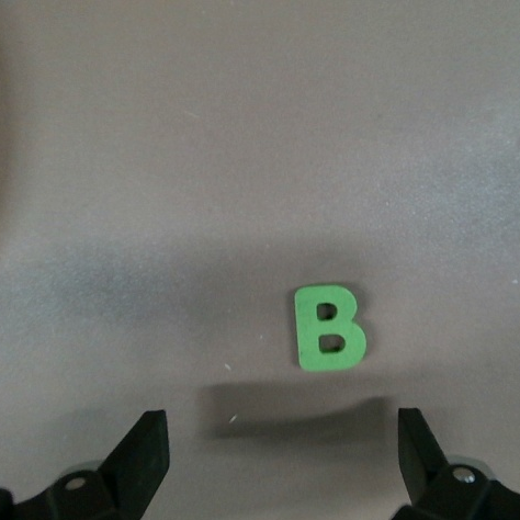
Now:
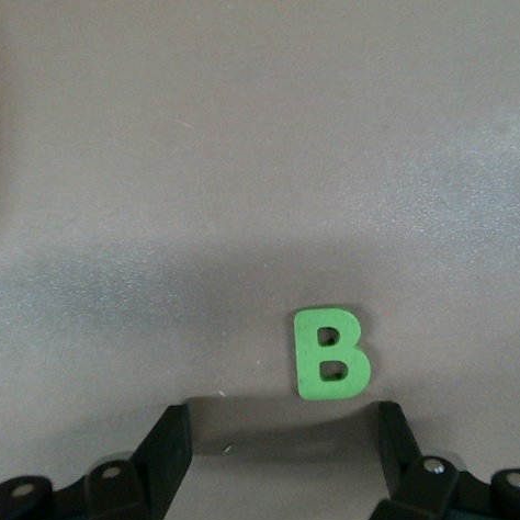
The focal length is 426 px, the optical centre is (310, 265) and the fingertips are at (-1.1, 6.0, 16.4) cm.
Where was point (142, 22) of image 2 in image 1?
[149, 17]
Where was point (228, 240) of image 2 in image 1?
[233, 223]
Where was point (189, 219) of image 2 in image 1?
[195, 204]
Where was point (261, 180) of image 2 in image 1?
[263, 166]
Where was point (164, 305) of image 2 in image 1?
[172, 284]
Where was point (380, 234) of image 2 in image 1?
[374, 216]
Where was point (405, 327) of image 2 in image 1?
[399, 303]
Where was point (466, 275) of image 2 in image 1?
[456, 255]
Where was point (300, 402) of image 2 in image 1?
[300, 373]
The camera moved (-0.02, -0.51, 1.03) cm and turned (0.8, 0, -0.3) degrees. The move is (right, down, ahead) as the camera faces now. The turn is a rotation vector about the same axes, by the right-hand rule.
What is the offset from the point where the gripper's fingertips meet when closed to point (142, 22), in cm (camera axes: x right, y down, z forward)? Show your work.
Match in image 1: (149, 17)
Lens distortion: small
With the camera's turn undone = (149, 17) rotated by (-0.8, 0, 0.3) degrees = (152, 24)
Shift in x = 152 - 142 = 10 px
Pixels from centre = 152 - 310 = -158 px
Depth = (focal length * move right - pixels from centre * move ahead) / shift = (426 * (-0.02) - (-158) * 1.03) / 10 = (-8.52 - (-162.74)) / 10 = 154.22 / 10 = 15.4 cm
Right of the camera ≈ -6.2 cm
Down from the camera ≈ -8.9 cm
Offset = (right, down, depth) - fingertips = (-6.2, -8.9, 15.4) - (-1.1, 6.0, 16.4) = (-5.1, -14.9, -1.0) cm
Between the fingers? no
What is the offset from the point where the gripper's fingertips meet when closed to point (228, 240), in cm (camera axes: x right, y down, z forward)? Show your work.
Match in image 1: (233, 223)
Lens distortion: small, but there's too little parallax to triangulate reliably
Estimated depth ≈ 15.0 cm
Right of the camera = (x - centre x) * depth / focal length = (228 - 310) * 15.0 / 426 = -2.9 cm
Down from the camera = (y - centre y) * depth / focal length = (240 - 265) * 15.0 / 426 = -0.9 cm
Offset = (right, down, depth) - fingertips = (-2.9, -0.9, 15.0) - (-1.1, 6.0, 16.4) = (-1.8, -6.9, -1.4) cm
Between the fingers? no
